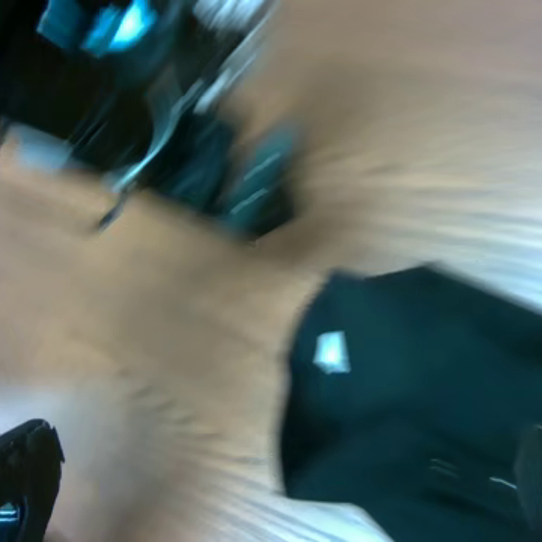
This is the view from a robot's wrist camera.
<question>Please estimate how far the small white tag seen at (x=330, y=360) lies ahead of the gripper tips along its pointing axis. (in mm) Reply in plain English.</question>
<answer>The forward offset of the small white tag seen at (x=330, y=360) from the gripper's fingertips along the gripper's pointing direction is 274 millimetres.</answer>
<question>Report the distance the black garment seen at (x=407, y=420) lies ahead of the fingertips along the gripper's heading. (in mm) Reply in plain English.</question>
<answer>In the pointing direction, the distance still to close between the jaws and the black garment seen at (x=407, y=420) is 220 millimetres.</answer>
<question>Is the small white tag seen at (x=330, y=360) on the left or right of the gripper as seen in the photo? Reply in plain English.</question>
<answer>Relative to the end effector, the small white tag seen at (x=330, y=360) falls on the right.</answer>
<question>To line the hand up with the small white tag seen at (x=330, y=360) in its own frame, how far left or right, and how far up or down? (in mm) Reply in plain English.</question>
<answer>The alignment correction needed for the small white tag seen at (x=330, y=360) in the gripper's own frame is 34 millimetres to the right and 172 millimetres down.</answer>
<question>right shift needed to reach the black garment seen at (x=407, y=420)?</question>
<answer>Yes</answer>
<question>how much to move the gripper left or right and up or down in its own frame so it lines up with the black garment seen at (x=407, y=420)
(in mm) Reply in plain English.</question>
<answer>To center the black garment seen at (x=407, y=420) on the tool axis, the gripper moves 90 millimetres to the right and 189 millimetres down.</answer>
